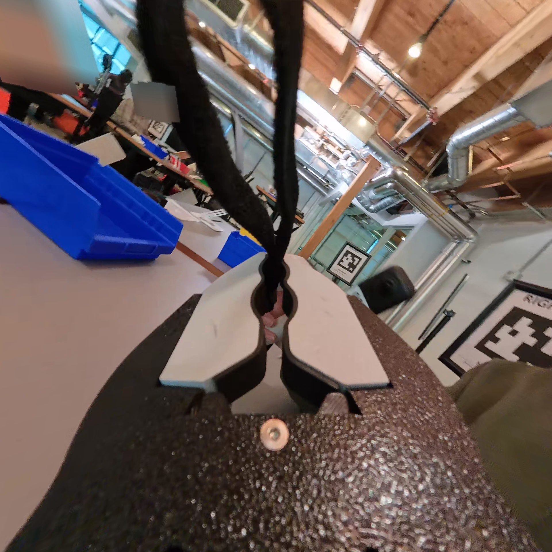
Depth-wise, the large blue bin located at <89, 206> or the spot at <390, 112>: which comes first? the large blue bin located at <89, 206>
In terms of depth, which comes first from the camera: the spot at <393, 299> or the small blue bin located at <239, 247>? the spot at <393, 299>
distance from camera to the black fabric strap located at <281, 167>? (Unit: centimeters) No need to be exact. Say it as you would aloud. eight centimetres
